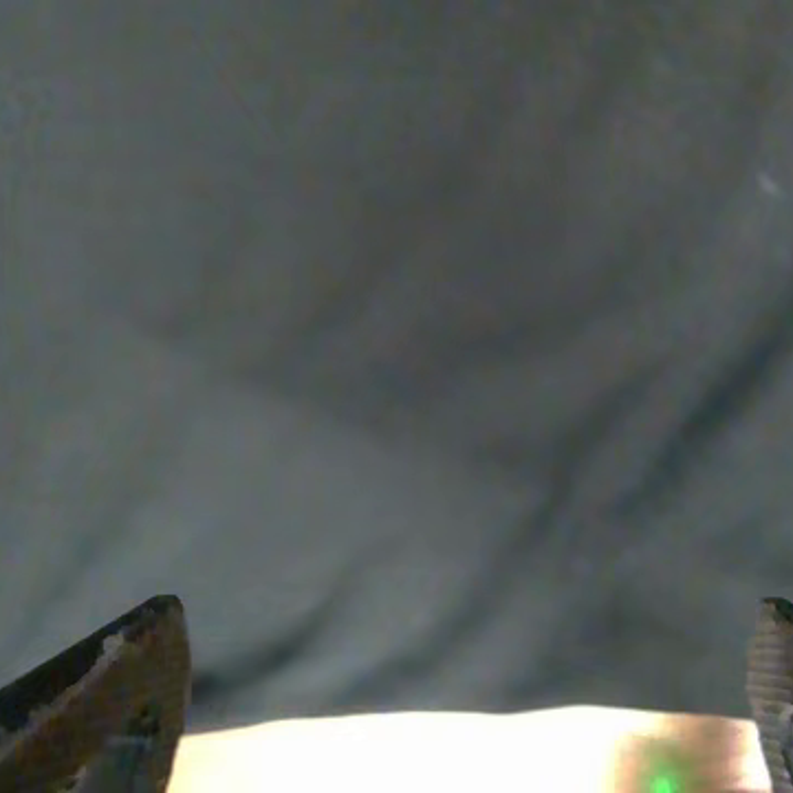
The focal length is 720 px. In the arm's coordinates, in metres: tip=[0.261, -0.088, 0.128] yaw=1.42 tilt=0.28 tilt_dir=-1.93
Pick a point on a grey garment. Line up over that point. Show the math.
Grey garment: pixel (408, 309)
Going straight down, the gripper lands at: (594, 349)
Error right in the image: about -0.061 m
Error up in the image: about 0.008 m
Image right, in the arm's axes = (cos(yaw), sin(yaw)) = (cos(1.42), sin(1.42)) = (0.150, 0.989)
Image up, in the arm's axes = (-sin(yaw), cos(yaw)) = (-0.989, 0.150)
Move = error right * image right + error up * image up = -0.061 * (0.150, 0.989) + 0.008 * (-0.989, 0.150) = (-0.017, -0.059) m
Goal = tip + move = (0.261, -0.088) + (-0.017, -0.059) = (0.244, -0.147) m
Distance to move = sqrt((-0.017)^2 + (-0.059)^2) = 0.061 m
Already lined up (within 0.02 m)? 0.061 >= 0.02, so no
